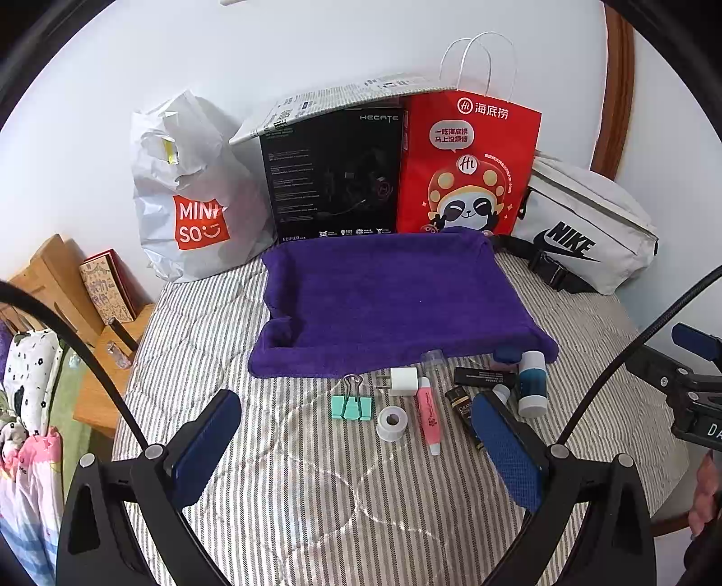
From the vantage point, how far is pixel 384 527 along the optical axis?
202 mm

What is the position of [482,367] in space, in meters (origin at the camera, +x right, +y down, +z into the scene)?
(0.156, 0.067, 0.315)

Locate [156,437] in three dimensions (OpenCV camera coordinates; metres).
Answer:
(-0.248, 0.154, 0.252)

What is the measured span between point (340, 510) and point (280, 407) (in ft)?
0.429

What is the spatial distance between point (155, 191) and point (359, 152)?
0.309 meters

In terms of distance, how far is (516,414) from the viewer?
27.0 cm

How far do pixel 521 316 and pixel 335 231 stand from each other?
326 millimetres

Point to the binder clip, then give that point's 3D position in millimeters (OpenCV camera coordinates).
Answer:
(351,408), at (-5, 101, 282)

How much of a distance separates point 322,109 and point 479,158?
261 millimetres

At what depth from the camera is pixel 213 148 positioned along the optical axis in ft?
0.916

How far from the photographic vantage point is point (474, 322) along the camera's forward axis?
1.161 ft

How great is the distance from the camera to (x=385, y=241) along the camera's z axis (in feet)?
1.409

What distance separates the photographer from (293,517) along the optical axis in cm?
20.8

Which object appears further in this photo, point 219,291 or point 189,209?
point 219,291

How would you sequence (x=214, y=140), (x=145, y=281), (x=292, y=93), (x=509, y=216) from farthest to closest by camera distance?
(x=145, y=281), (x=509, y=216), (x=292, y=93), (x=214, y=140)

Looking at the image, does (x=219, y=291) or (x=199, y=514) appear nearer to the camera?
(x=199, y=514)

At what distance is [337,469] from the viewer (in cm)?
24.3

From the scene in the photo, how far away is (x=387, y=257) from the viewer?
1.432 ft
